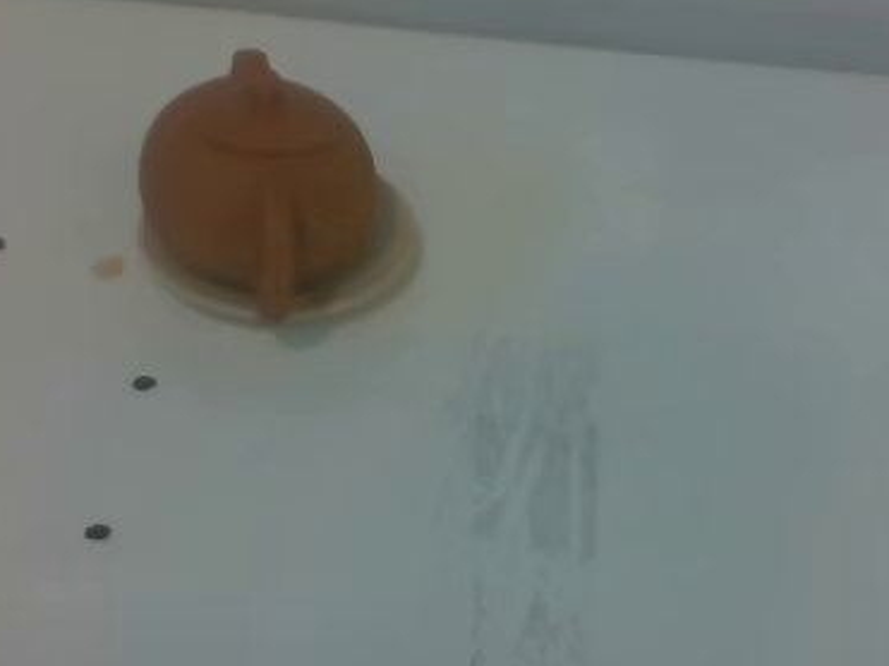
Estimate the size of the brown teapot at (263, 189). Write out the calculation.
Physical size ≈ 8.9 cm
Edge pixels: (175, 101), (344, 270)
Apparent size = √((344 - 175)² + (270 - 101)²) = 239 px
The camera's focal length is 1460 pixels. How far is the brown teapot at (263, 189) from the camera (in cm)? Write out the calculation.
Distance = focal length · physical size / apparent size = 1460 · 8.9 / 239 = 54.4 cm
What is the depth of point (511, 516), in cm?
48.5
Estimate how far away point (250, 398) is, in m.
0.515
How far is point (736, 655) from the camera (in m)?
0.451
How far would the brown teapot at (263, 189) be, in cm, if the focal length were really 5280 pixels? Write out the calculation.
Distance = focal length · physical size / apparent size = 5280 · 8.9 / 239 = 196.6 cm
